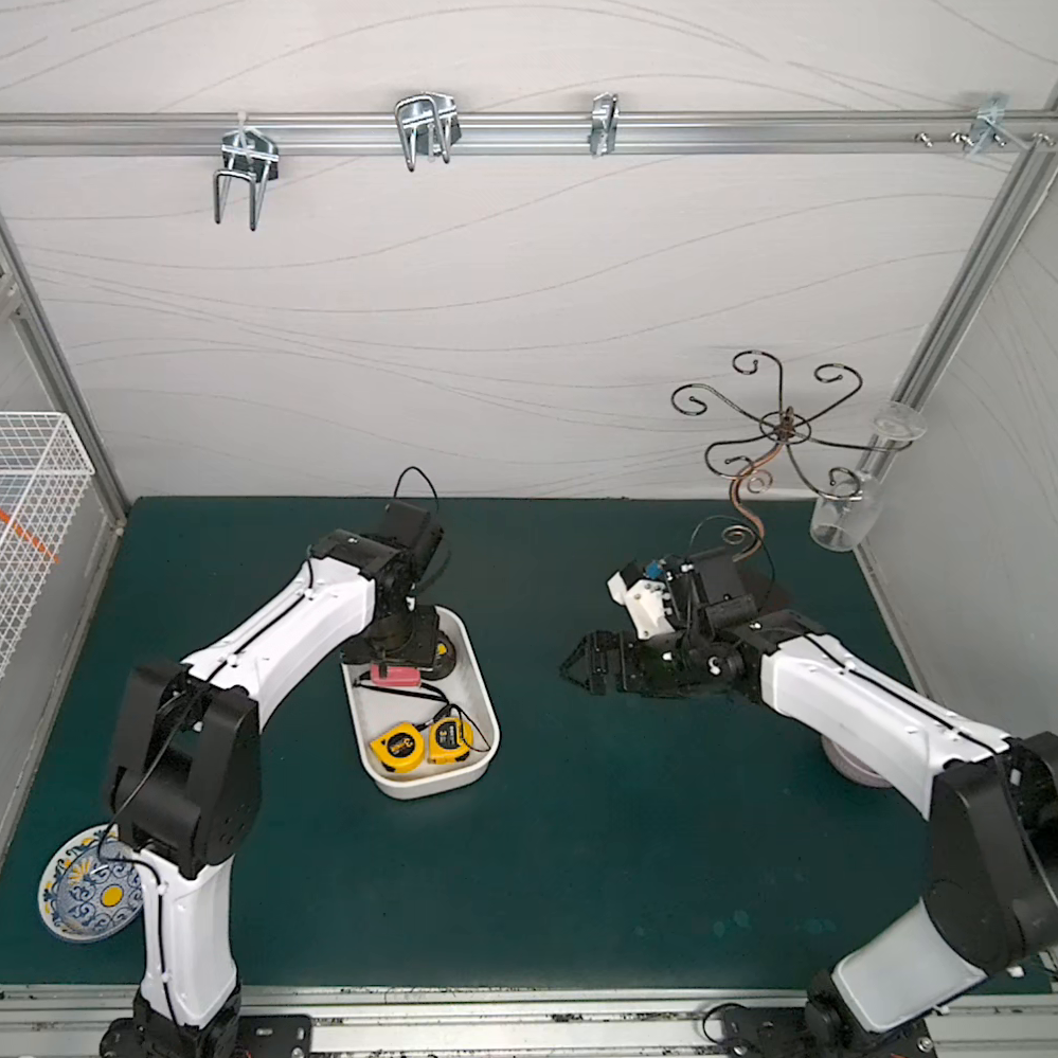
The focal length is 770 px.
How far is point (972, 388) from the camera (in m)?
1.01
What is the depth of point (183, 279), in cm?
97.3
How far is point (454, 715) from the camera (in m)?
0.96
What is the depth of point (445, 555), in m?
0.81
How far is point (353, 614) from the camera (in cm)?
64.6
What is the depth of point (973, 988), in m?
0.55
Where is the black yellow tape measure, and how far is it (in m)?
(450, 738), 0.941 m
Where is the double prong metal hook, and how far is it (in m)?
(251, 154), 0.797 m
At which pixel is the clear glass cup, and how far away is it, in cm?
(850, 503), 92.2 cm
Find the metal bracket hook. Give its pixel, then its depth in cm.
(991, 128), 78.4 cm
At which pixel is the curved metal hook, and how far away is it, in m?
(427, 125), 0.786 m
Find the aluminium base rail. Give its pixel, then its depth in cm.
(371, 1041), 76.9 cm
